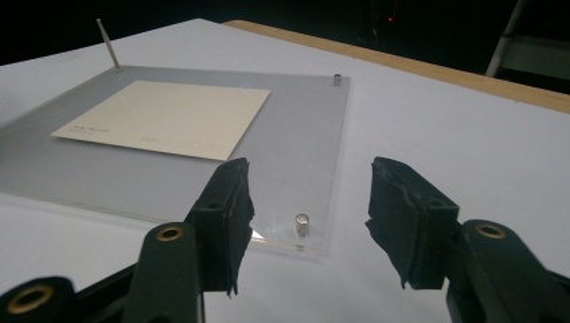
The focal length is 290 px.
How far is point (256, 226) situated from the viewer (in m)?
0.19

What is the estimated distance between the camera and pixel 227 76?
381 mm

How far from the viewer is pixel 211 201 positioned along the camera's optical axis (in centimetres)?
7.4

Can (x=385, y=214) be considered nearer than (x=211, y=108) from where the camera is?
Yes

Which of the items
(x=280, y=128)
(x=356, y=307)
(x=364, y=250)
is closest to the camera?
(x=356, y=307)

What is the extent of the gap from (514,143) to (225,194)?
27.6 centimetres

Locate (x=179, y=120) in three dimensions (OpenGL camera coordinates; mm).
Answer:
(-106, 41, -296)

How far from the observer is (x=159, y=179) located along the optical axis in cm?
22.7

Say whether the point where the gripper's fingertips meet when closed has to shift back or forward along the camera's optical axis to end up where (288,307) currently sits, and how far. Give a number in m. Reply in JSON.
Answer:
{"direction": "forward", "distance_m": 0.037}

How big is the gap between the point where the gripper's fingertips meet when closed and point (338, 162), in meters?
0.13

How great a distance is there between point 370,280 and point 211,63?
36.3cm

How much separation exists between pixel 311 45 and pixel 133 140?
36.4 centimetres

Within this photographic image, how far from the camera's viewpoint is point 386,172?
89mm

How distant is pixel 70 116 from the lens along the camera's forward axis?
31.2 cm

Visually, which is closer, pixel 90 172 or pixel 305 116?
pixel 90 172

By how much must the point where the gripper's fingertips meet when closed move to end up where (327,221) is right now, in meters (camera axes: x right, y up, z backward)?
(0.019, -0.033, -0.079)

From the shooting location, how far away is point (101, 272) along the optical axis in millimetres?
167

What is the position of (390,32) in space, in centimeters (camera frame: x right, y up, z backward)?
(66.1, 79.9, -181.2)

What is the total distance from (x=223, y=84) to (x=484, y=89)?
32.9 cm

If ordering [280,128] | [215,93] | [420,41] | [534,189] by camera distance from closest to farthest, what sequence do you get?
[534,189]
[280,128]
[215,93]
[420,41]

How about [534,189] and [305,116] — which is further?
[305,116]

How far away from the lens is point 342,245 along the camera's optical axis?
17.7 centimetres

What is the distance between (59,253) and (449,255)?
0.21 m

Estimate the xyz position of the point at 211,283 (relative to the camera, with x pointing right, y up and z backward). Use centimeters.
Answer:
(-1.8, -3.1, -7.3)

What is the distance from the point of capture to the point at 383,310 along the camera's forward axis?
0.15 meters

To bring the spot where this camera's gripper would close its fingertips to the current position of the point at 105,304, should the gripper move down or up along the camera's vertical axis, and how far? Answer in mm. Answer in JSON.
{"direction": "down", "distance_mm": 23}

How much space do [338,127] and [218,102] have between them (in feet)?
0.44
